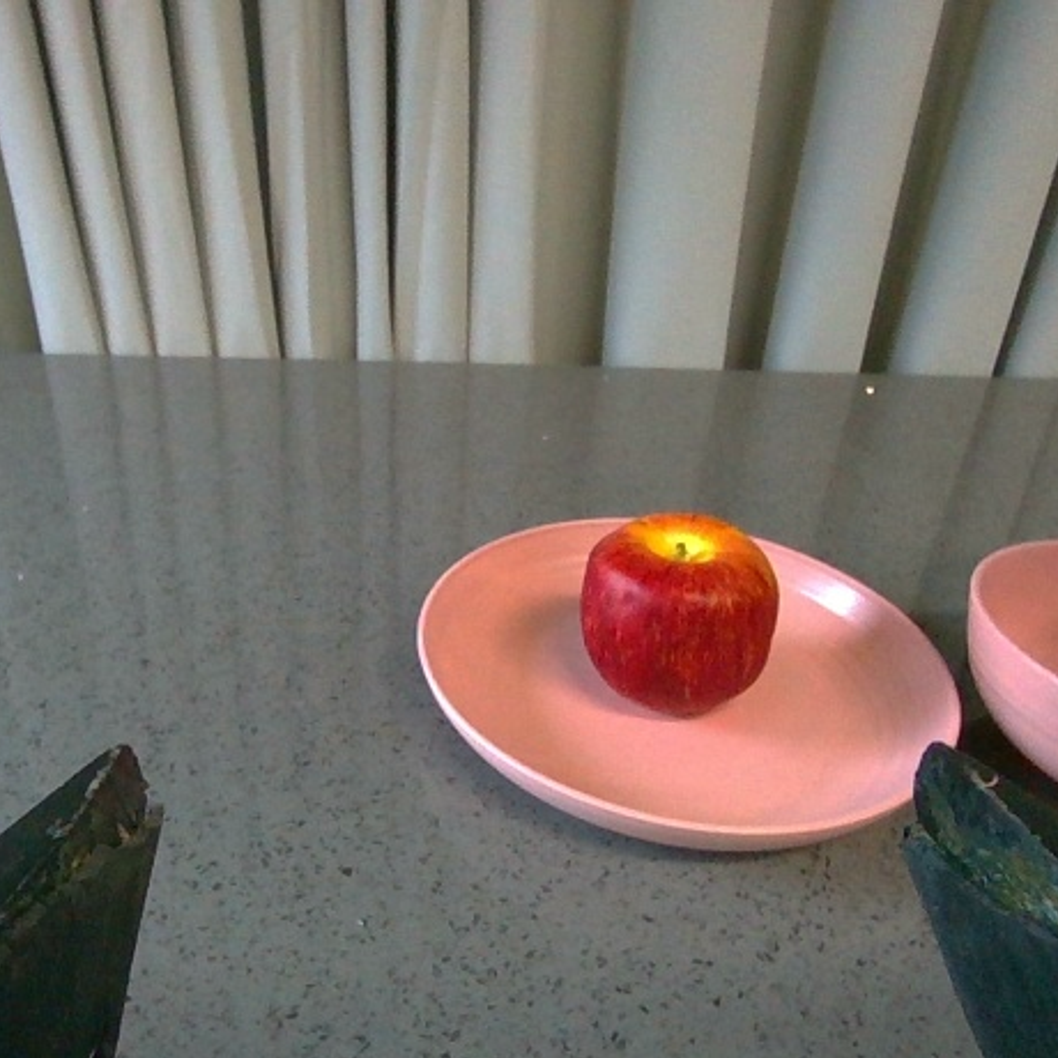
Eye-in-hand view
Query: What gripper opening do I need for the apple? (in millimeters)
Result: 68 mm wide.
